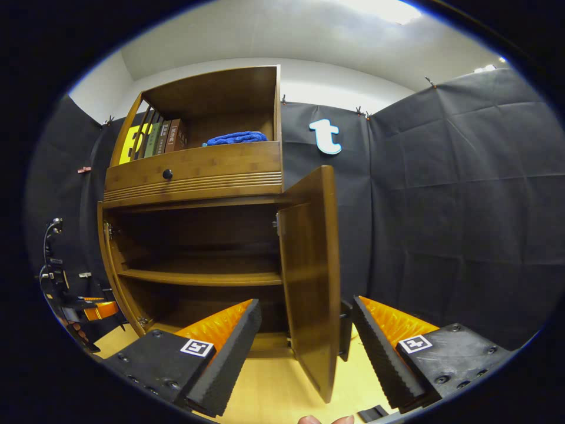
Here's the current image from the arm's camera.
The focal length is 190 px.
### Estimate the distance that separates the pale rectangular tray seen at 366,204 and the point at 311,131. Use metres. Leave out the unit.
no pale rectangular tray in this image

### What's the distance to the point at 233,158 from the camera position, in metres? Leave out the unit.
0.442

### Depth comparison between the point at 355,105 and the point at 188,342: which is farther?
point at 355,105

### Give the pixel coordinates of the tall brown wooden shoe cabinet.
192,176

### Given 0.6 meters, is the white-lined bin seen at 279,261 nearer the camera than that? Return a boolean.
white-lined bin not visible

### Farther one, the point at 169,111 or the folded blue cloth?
point at 169,111

